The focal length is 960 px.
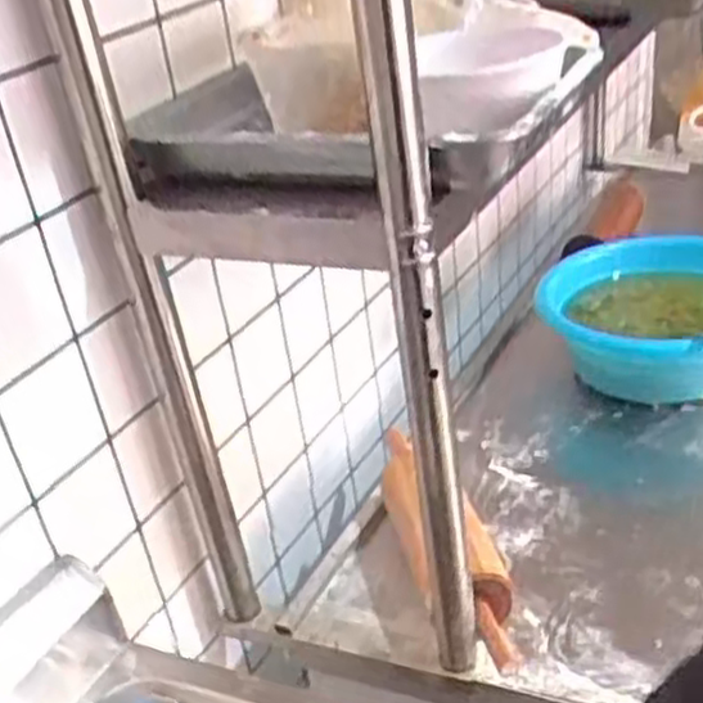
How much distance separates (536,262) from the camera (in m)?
2.027

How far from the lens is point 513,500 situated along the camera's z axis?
117.4cm

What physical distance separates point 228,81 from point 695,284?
33.17 inches

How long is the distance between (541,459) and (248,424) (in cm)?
39.1

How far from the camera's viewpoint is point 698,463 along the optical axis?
1187 mm

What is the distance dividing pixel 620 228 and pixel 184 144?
1.578 metres

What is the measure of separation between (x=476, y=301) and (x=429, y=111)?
1.010m

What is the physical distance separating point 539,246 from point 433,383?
135.0 cm

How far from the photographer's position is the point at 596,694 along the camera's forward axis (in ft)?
2.823

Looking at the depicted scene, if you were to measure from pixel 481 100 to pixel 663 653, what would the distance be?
1.750 feet

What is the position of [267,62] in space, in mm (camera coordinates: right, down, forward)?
(-73, -251, 927)

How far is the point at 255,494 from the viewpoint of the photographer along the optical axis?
1134 millimetres

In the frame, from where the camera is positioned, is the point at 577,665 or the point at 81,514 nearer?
the point at 577,665

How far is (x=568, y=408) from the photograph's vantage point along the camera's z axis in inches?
52.61

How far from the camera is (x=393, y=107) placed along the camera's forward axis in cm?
66.8

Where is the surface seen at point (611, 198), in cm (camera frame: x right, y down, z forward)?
(56.0, -31.5, 213.2)

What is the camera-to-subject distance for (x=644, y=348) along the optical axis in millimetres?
1266

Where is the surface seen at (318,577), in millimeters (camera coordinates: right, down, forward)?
(-37, 256, 1061)

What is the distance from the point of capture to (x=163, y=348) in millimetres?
904
